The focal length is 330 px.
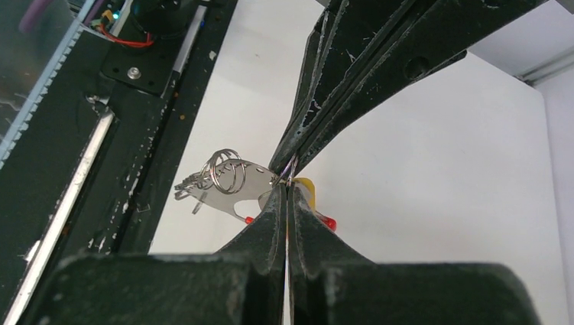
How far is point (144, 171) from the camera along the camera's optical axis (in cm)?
37.2

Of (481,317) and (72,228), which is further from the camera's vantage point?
(72,228)

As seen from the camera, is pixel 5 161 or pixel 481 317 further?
pixel 5 161

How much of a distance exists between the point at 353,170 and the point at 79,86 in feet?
1.18

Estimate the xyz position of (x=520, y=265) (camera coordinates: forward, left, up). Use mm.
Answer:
(564, -405, -179)

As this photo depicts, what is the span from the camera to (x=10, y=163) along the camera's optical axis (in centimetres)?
31.9

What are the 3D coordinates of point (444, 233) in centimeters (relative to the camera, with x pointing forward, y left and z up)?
(51.6, -24.8, -11.2)

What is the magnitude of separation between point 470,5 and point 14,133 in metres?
0.40

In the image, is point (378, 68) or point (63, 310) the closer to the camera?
point (63, 310)

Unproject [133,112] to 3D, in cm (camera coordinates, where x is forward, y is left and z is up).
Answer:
(37.9, 17.7, 5.8)

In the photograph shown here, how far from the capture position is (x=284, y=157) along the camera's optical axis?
0.15m

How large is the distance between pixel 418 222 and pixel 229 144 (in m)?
0.31

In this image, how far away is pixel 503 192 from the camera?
0.60 metres

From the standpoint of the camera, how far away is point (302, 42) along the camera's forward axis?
0.51 metres

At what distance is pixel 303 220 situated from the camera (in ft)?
0.33

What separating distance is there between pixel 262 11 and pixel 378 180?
0.31 m

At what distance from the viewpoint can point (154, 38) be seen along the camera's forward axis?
40.3 cm

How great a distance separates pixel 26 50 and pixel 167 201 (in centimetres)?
22.0

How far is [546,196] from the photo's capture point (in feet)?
2.11

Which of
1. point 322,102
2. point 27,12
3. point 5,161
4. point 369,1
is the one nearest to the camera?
point 369,1

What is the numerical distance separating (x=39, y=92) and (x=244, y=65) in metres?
0.24

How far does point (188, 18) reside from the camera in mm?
419

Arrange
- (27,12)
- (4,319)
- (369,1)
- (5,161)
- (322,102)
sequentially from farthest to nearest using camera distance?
1. (27,12)
2. (5,161)
3. (4,319)
4. (322,102)
5. (369,1)
